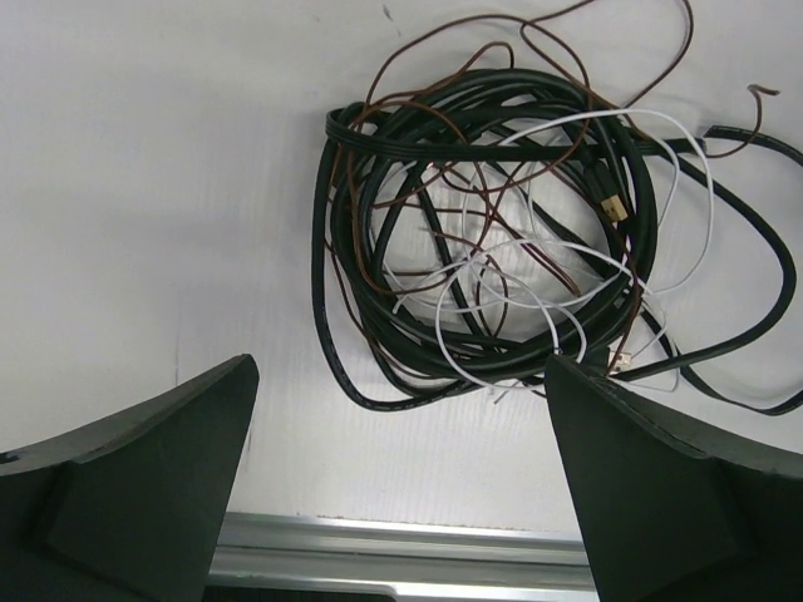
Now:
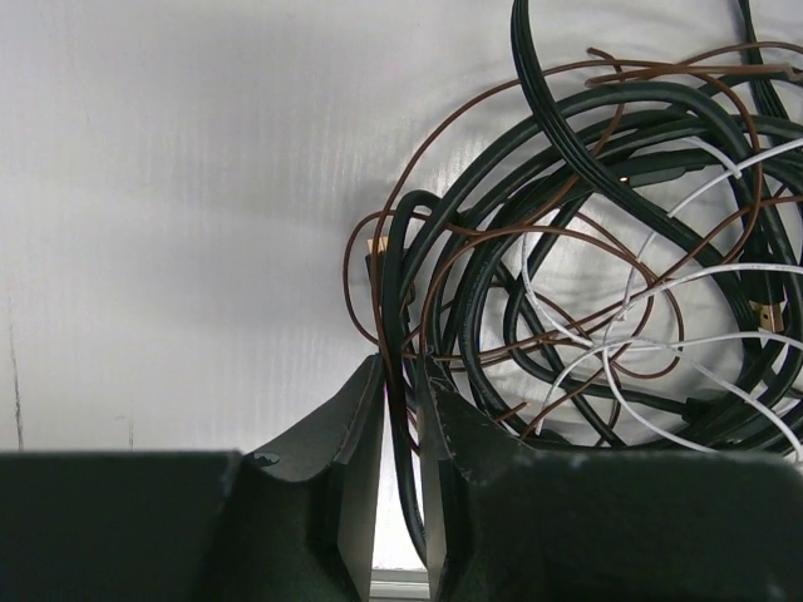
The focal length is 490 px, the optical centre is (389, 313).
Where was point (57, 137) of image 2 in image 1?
[226, 212]
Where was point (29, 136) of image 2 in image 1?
[208, 212]
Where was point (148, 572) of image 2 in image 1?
on the gripper
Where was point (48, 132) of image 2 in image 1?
[221, 209]
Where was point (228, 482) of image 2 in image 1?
on the gripper
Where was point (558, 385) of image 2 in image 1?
hidden
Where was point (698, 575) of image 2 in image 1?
on the gripper
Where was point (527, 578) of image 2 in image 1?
on the gripper
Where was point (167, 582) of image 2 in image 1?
on the gripper
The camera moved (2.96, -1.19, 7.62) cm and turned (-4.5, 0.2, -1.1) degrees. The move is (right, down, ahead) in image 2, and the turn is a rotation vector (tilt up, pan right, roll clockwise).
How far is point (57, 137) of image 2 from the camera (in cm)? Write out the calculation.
Match in image 1: (226, 212)
Lens distortion: small
With the camera's turn undone = (226, 212) rotated by (4.5, -0.2, 1.1) degrees = (223, 168)
Parallax in x = 223 − 57 = 166 px
Pixels from centre = 223 − 389 = -166 px
Depth = (focal length × move right − pixels from centre × move ahead) ÷ parallax = (490 × 2.96 − (-166) × 7.62) ÷ 166 = (1450.4 − (-1264.92)) ÷ 166 = 2715.32 ÷ 166 = 16.4 cm
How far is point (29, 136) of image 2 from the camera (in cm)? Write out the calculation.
Match in image 1: (208, 212)
Lens distortion: small
With the camera's turn undone = (208, 212) rotated by (4.5, -0.2, 1.1) degrees = (205, 167)
Parallax in x = 205 − 29 = 176 px
Pixels from centre = 205 − 389 = -184 px
Depth = (focal length × move right − pixels from centre × move ahead) ÷ parallax = (490 × 2.96 − (-184) × 7.62) ÷ 176 = (1450.4 − (-1402.08)) ÷ 176 = 2852.48 ÷ 176 = 16.2 cm
